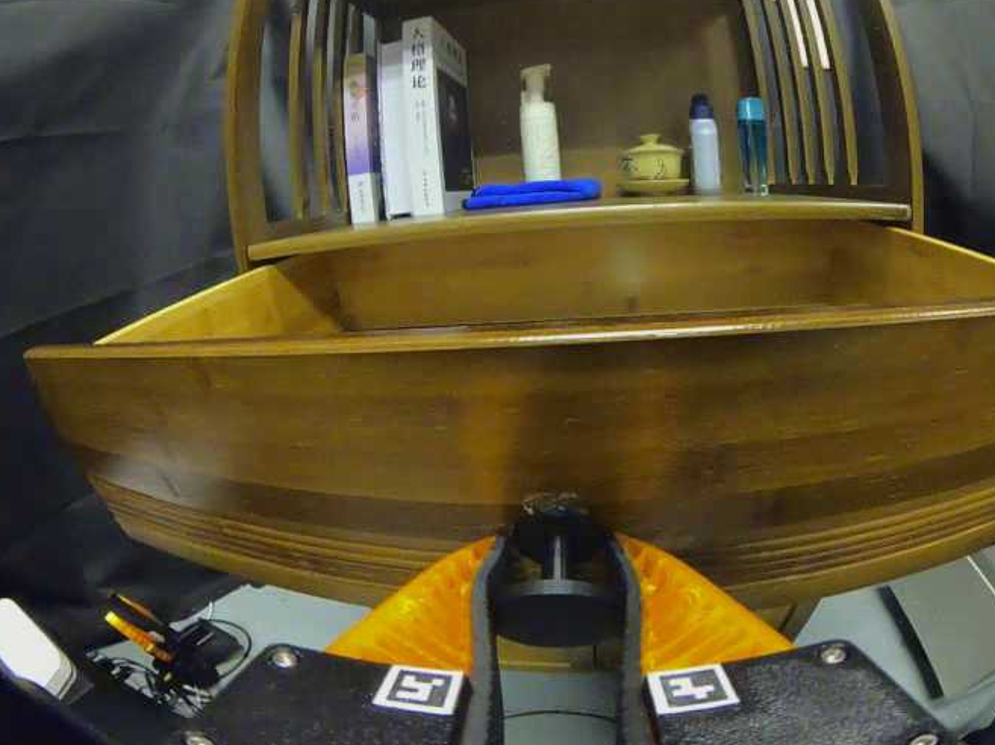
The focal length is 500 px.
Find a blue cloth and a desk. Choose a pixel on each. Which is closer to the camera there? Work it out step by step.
Blue cloth: pixel (532, 193), depth ≈ 51.2 cm
Desk: pixel (754, 211), depth ≈ 31.4 cm
Compare the depths: 31.4 < 51.2
Answer: desk
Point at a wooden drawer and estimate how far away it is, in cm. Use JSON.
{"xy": [589, 411], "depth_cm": 13.4}
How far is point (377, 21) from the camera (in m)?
0.54
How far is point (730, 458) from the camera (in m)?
0.14
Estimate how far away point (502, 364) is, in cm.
13.0
